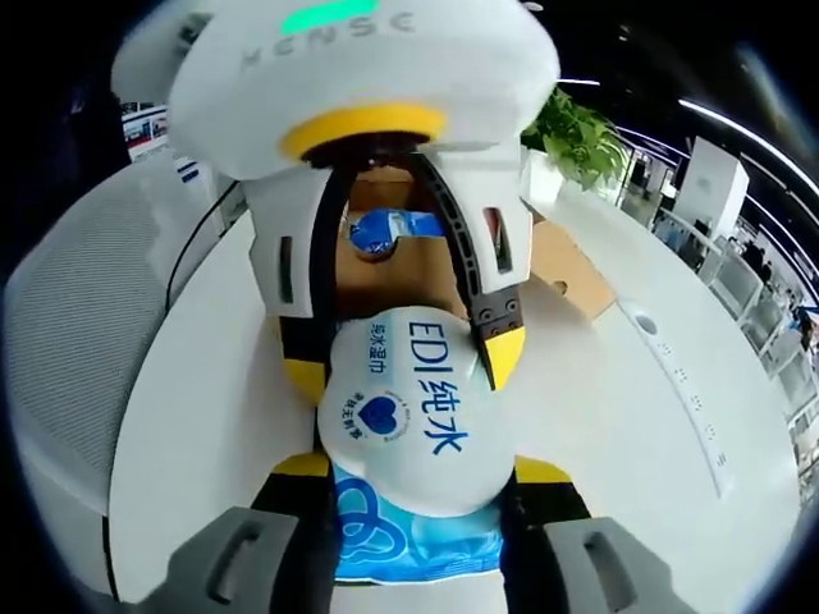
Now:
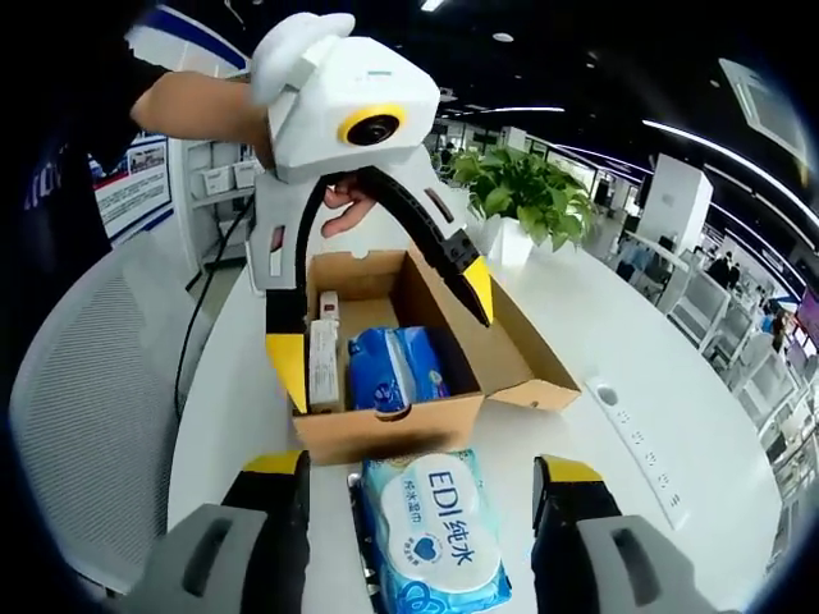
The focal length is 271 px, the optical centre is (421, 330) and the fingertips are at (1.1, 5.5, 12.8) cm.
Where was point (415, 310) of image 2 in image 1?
[425, 206]
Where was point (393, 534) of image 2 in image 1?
[336, 384]
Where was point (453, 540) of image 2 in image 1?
[432, 409]
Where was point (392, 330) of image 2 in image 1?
[397, 211]
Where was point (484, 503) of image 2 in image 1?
[485, 370]
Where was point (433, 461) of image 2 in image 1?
[420, 311]
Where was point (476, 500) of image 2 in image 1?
[474, 363]
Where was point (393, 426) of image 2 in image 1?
[377, 269]
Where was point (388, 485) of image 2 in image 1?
[350, 325]
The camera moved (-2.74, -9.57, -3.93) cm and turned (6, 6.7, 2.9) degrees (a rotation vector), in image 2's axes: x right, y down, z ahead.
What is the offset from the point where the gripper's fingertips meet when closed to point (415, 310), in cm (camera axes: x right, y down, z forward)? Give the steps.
Match in image 1: (425, 206)
Lens distortion: too large to triangulate
Estimated depth ≈ 37.5 cm
Right of the camera = (x − centre x) × depth / focal length = (415 − 421) × 37.5 / 271 = -0.8 cm
Down from the camera = (y − centre y) × depth / focal length = (310 − 330) × 37.5 / 271 = -2.8 cm
Offset = (right, down, depth) − fingertips = (-0.8, -2.8, 37.5) − (1.1, 5.5, 12.8) = (-1.9, -8.3, 24.7) cm
Between the fingers? no
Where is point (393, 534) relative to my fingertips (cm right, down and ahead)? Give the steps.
Match in image 1: (336, 384)
Lens distortion: too large to triangulate
Estimated depth ≈ 13.6 cm
Right of the camera ≈ -1.8 cm
Down from the camera ≈ 13.0 cm
Offset = (right, down, depth) − fingertips = (-1.8, 13.0, 13.6) − (1.1, 5.5, 12.8) = (-2.9, 7.5, 0.8) cm
Between the fingers? no
